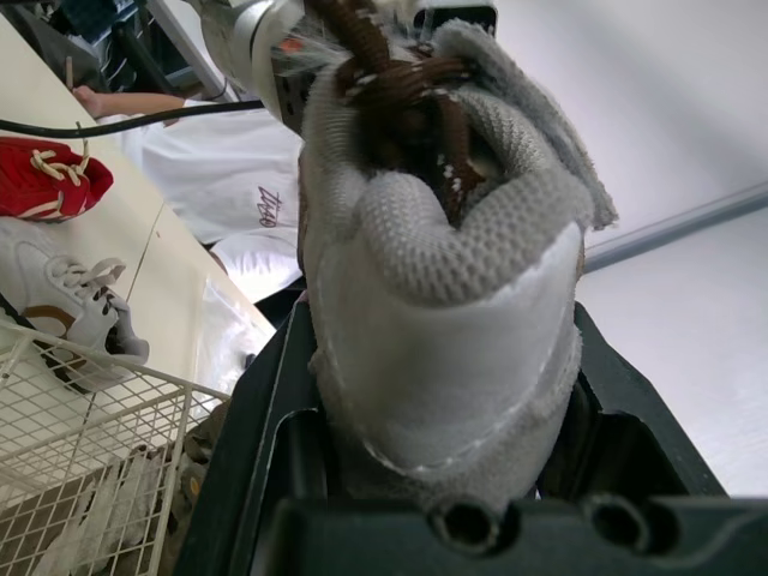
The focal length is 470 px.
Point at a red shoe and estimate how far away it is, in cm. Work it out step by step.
Location: (49, 183)
Edges: (50, 221), (57, 143)
Apparent span = √((57 - 50)² + (221 - 143)²) = 78 px
True span ≈ 6.8 cm
Distance from the camera = focal length · true span / apparent span = 470 · 6.8 / 78 = 41.0 cm
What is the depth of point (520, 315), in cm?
6.2
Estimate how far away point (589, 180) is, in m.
0.067
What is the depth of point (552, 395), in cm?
6.3
